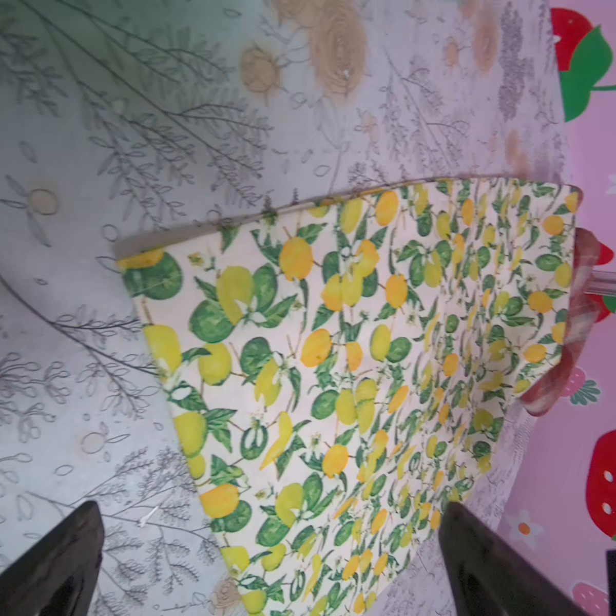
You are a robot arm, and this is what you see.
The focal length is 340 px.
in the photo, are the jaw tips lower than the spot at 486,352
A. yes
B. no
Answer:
A
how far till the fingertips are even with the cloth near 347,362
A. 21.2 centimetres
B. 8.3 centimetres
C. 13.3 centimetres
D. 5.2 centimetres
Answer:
C
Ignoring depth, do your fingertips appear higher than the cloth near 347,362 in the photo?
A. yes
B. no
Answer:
B
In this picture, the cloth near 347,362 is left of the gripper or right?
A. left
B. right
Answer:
B
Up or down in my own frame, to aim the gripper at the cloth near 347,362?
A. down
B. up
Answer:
A
